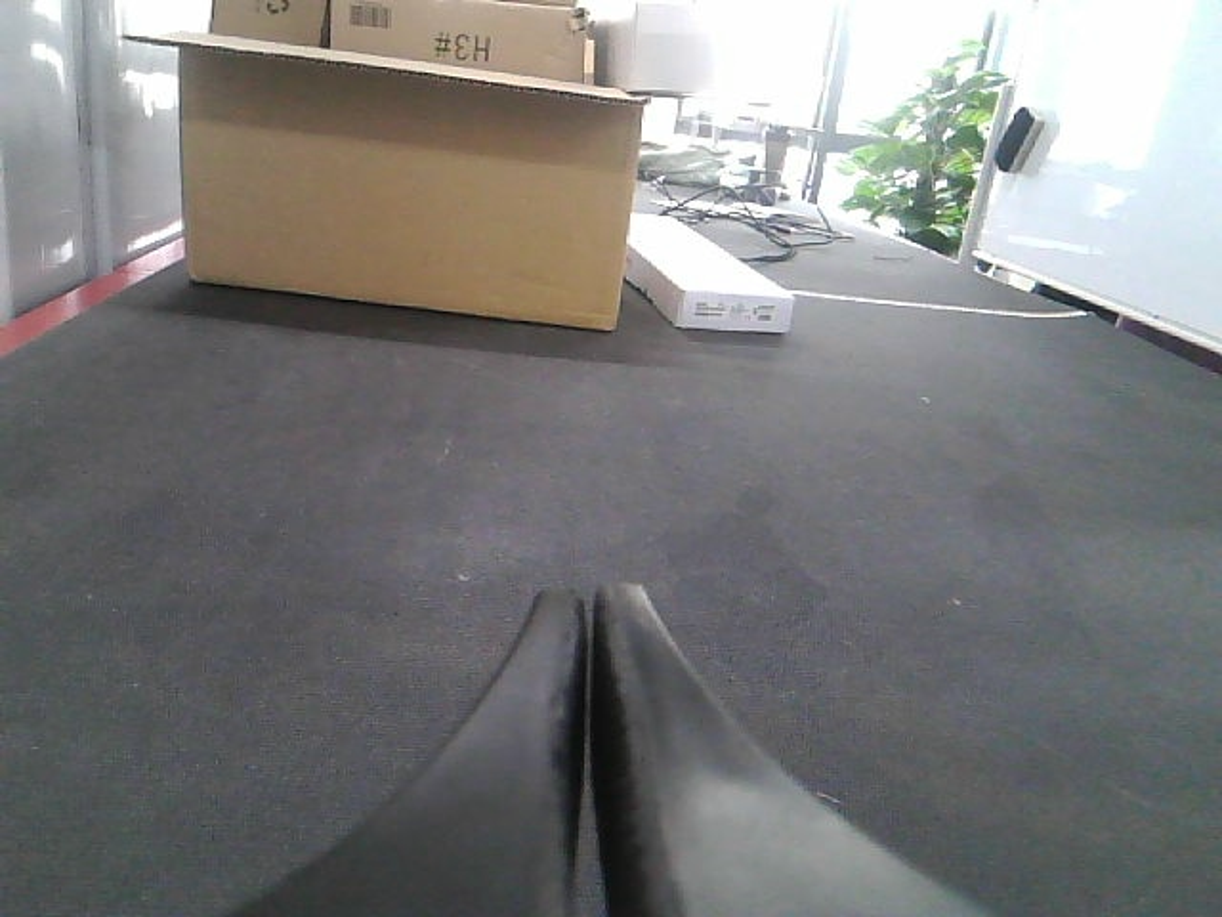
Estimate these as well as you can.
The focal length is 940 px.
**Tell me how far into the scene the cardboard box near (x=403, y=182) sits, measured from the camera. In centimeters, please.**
Approx. 94.1 cm.

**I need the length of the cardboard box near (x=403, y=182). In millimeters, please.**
Approx. 443 mm.

